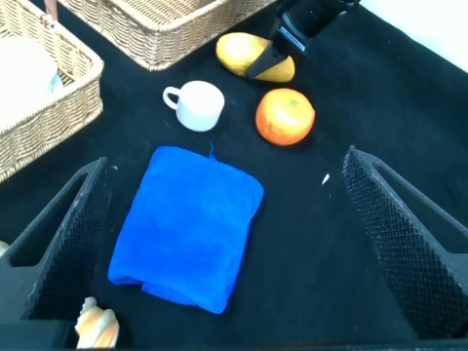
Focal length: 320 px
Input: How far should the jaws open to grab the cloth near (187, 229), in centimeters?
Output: 11.8cm
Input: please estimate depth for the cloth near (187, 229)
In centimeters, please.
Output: 29.3cm
